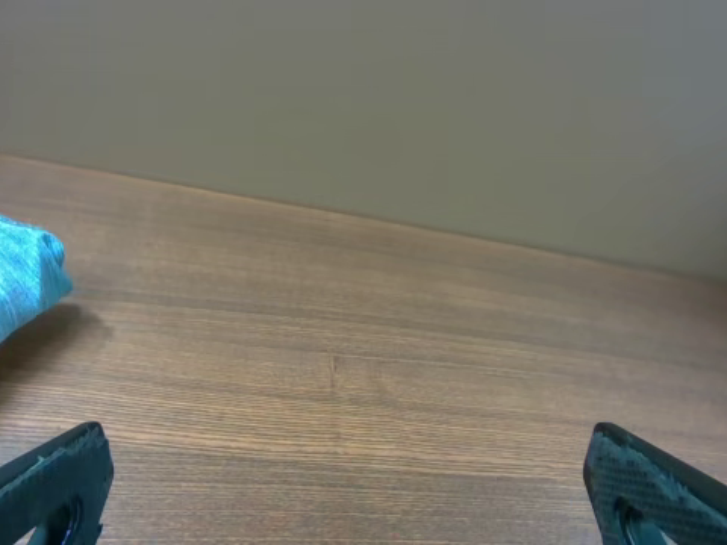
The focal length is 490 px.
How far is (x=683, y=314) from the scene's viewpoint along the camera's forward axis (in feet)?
2.03

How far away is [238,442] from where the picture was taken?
0.29 m

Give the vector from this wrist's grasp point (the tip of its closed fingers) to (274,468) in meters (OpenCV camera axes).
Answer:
(-0.049, 0.080, 0.189)

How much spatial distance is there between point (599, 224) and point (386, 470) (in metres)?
0.52

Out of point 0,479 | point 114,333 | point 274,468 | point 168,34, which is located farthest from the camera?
point 168,34

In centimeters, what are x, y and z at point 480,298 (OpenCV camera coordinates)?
(12.3, 2.8, 52.2)

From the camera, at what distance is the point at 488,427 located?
1.178 feet

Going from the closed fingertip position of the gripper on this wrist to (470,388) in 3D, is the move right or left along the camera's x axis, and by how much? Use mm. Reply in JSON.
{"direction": "right", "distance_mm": 87}

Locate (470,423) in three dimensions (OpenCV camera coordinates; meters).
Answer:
(0.077, 0.109, 0.357)

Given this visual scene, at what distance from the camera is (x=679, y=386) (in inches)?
18.52

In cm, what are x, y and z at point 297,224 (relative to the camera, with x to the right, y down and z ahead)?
(-7.6, -5.5, 56.4)

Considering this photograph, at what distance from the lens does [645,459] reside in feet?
0.26

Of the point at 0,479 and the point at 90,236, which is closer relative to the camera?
the point at 0,479

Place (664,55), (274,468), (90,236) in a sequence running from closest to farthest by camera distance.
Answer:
(274,468), (90,236), (664,55)

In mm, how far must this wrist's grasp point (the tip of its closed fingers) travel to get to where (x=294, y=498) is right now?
201

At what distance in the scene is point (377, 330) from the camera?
42.7 cm

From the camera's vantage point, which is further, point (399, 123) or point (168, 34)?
point (399, 123)

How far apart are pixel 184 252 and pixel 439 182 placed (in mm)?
321

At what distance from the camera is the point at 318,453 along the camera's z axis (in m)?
0.30

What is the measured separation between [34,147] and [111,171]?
3.26 inches

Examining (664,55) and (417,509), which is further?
(664,55)

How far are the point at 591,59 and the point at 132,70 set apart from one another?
1.643ft

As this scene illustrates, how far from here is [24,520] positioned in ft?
0.23

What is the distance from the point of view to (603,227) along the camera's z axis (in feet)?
2.23

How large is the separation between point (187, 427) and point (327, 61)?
400 millimetres

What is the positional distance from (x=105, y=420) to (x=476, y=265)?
16.92 inches

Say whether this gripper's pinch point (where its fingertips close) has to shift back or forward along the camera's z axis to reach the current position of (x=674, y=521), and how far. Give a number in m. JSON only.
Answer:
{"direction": "back", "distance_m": 0.024}
